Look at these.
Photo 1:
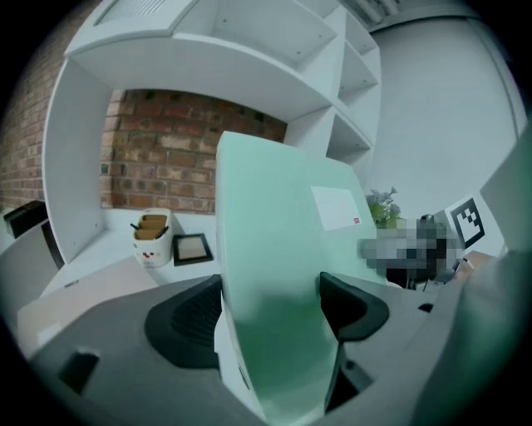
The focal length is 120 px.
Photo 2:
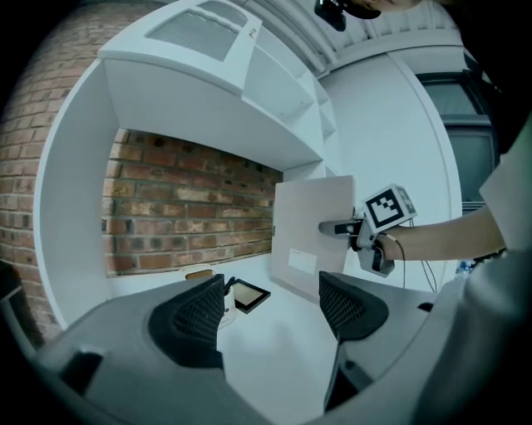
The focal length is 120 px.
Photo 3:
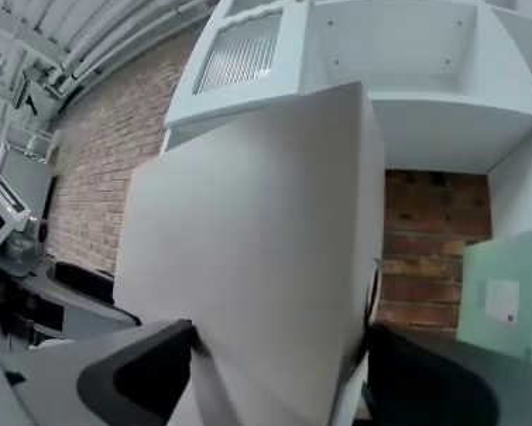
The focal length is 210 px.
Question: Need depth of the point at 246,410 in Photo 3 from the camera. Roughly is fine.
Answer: around 0.06m

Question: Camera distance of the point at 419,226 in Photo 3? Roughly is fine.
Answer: around 0.46m

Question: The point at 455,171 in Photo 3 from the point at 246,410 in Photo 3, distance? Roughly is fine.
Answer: around 0.58m

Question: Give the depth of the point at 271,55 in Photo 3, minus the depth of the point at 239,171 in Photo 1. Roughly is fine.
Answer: 0.26m

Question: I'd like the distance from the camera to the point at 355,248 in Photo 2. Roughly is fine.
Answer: around 0.23m

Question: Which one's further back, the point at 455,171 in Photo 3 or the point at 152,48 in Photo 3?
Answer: the point at 152,48 in Photo 3

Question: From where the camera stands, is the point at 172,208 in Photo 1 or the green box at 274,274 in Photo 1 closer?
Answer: the green box at 274,274 in Photo 1

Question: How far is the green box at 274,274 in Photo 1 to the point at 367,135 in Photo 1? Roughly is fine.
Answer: around 0.56m

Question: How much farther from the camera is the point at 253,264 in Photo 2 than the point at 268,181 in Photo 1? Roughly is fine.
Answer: 0.41m

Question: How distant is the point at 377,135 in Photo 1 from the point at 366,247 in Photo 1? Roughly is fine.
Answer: around 0.55m

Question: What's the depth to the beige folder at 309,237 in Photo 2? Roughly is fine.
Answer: around 0.32m

